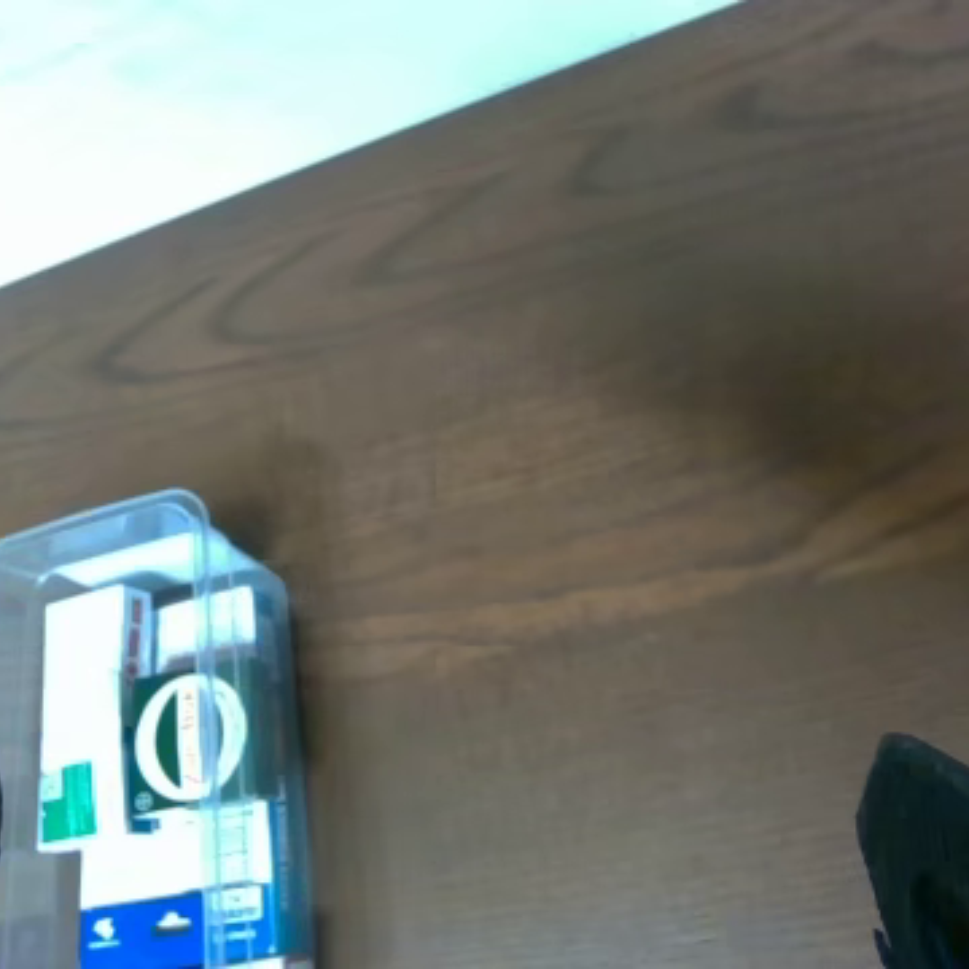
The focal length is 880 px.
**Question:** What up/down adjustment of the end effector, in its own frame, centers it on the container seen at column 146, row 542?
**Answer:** Go 13.8 cm down.

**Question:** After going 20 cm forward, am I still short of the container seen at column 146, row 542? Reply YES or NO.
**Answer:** YES.

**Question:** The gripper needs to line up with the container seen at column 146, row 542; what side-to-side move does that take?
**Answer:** Something like 14.3 cm left.

